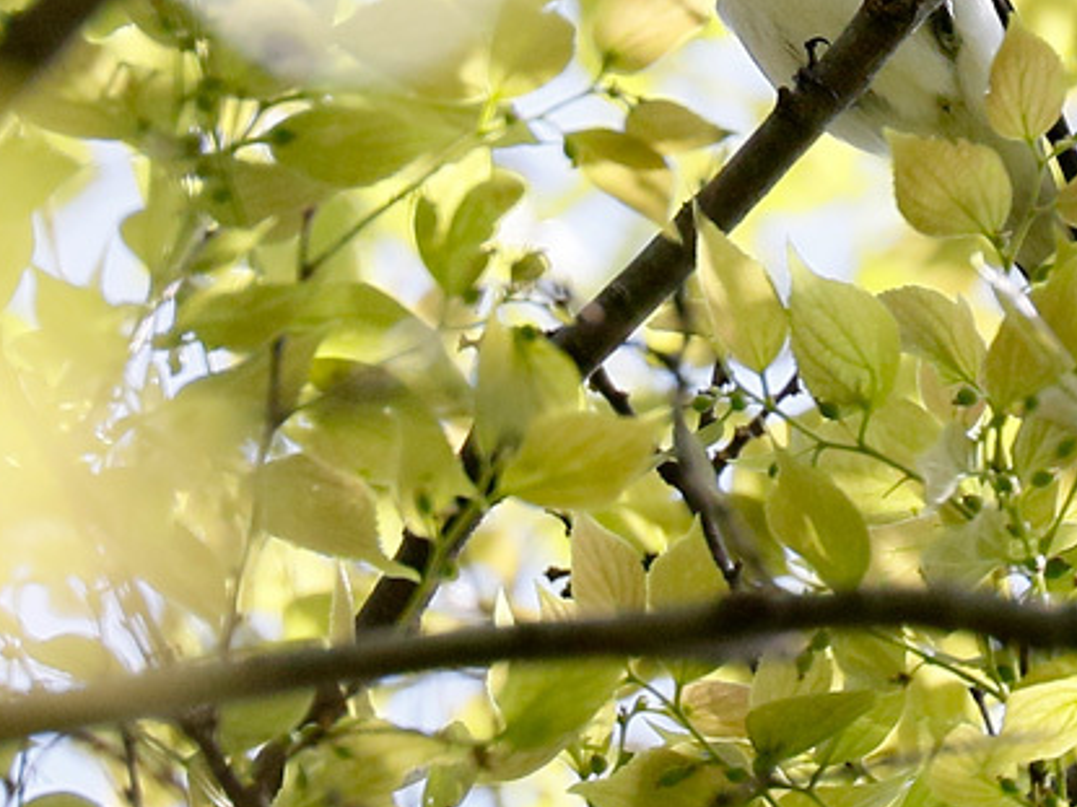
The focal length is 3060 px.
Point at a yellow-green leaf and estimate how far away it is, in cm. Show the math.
Pixel: (356, 141)
Opposite edges: (271, 146), (458, 133)
Span in pixels = √((458 - 271)² + (146 - 133)²) = 187 px
Real span ≈ 4.0 cm
Distance from the camera = focal length · real span / span in pixels = 3060 · 4.0 / 187 = 65.5 cm
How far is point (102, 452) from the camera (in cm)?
63.9
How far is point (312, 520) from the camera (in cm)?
65.0
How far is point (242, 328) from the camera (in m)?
0.630
